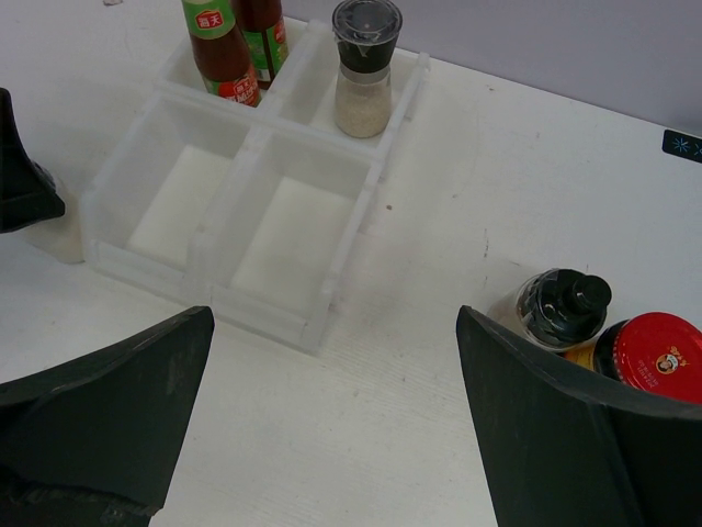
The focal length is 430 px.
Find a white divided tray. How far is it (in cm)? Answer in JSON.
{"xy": [258, 302], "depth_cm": 38.6}
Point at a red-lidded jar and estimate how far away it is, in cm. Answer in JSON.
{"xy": [658, 357], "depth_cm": 28.3}
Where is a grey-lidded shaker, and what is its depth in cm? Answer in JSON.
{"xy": [364, 71], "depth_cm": 40.6}
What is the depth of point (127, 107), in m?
0.509
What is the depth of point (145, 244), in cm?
44.9
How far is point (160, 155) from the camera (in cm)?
45.6
